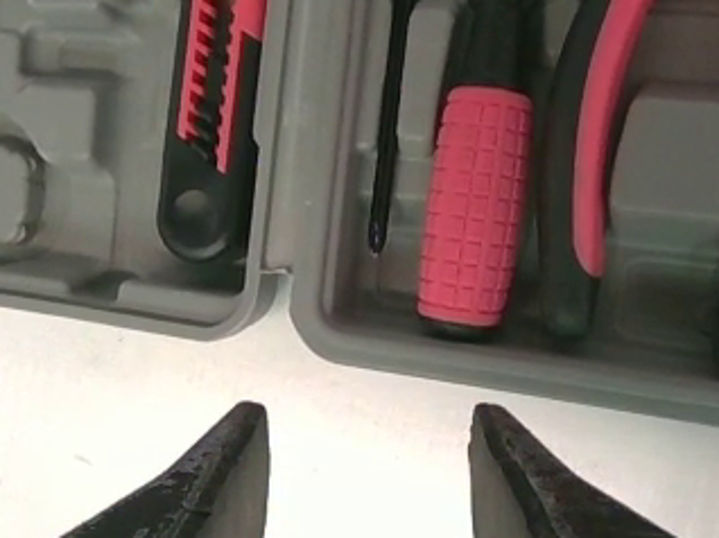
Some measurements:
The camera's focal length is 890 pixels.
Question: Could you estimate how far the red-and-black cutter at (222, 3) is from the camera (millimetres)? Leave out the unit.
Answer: 229

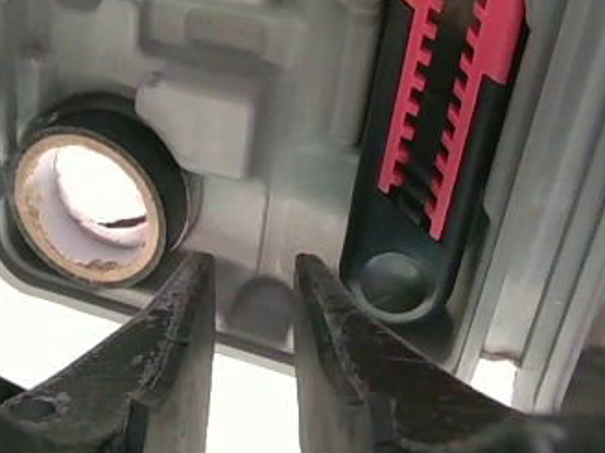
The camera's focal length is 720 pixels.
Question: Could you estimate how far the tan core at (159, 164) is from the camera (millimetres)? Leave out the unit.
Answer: 158

